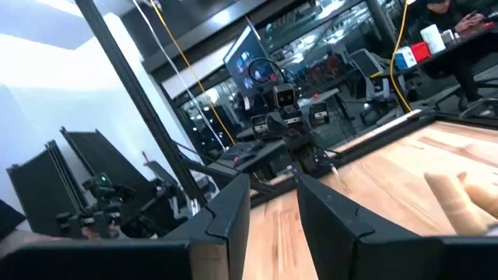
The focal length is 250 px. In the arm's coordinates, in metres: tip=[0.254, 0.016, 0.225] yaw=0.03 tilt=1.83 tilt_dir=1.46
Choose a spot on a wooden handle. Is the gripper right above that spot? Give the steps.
Wooden handle: pixel (457, 197)
Spot straight below the gripper: below the picture
Error right in the picture ≈ 0.097 m
Error up in the picture ≈ 0.052 m
Picture right, in the arm's axes = (cos(yaw), sin(yaw)) = (cos(0.03), sin(0.03)) = (1.000, 0.030)
Picture up, in the arm's axes = (-sin(yaw), cos(yaw)) = (-0.030, 1.000)
Move = error right × picture right + error up × picture up = 0.097 × (1.000, 0.030) + 0.052 × (-0.030, 1.000) = (0.095, 0.055) m
Target = tip + move = (0.254, 0.016) + (0.095, 0.055) = (0.349, 0.071) m
Length of the move = √(0.095² + 0.055²) = 0.110 m
Lined up (within 0.02 m)? 0.110 ≥ 0.02, so no
